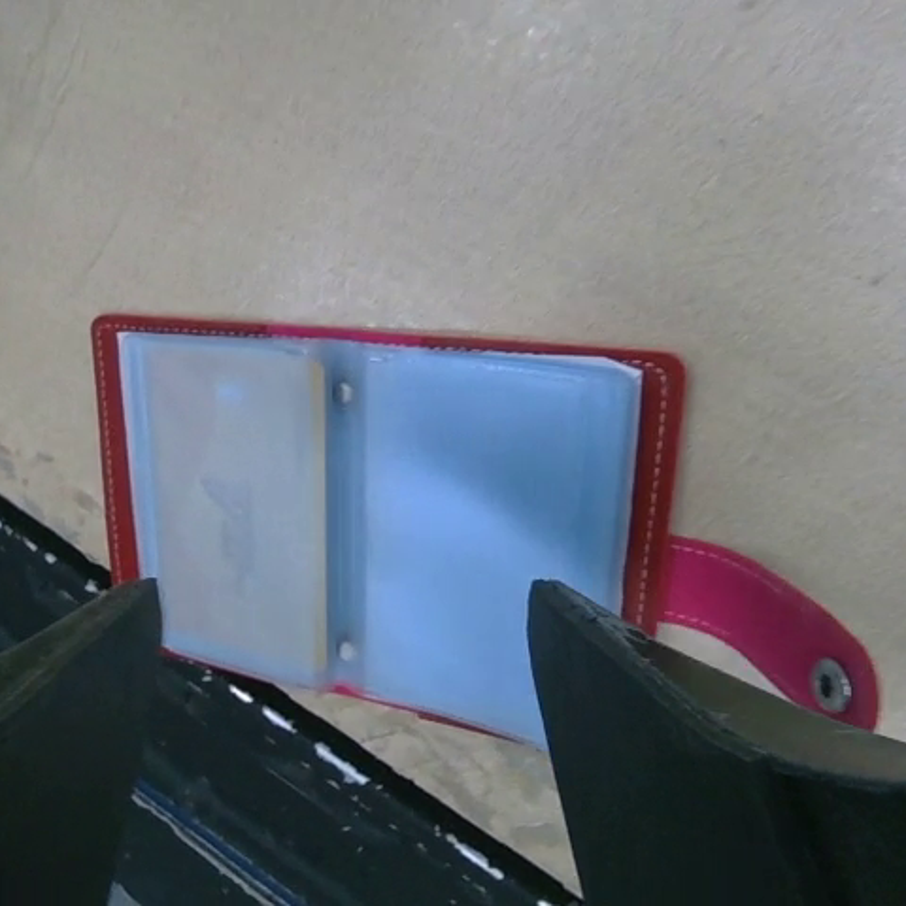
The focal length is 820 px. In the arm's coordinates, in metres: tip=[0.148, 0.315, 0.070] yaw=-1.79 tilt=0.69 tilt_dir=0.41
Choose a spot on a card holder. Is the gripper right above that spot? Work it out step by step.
Card holder: pixel (484, 491)
Spot straight below the gripper: (450, 516)
Error right in the picture: about 0.008 m
Error up in the picture: about 0.007 m
Picture right, in the arm's axes = (cos(yaw), sin(yaw)) = (cos(-1.79), sin(-1.79)) = (-0.217, -0.976)
Picture up, in the arm's axes = (-sin(yaw), cos(yaw)) = (0.976, -0.217)
Move = error right * picture right + error up * picture up = 0.008 * (-0.217, -0.976) + 0.007 * (0.976, -0.217) = (0.005, -0.009) m
New position = tip + move = (0.148, 0.315) + (0.005, -0.009) = (0.153, 0.306) m
Length of the move = sqrt(0.005^2 + (-0.009)^2) = 0.010 m
Lined up (within 0.02 m)? 0.010 < 0.02, so yes
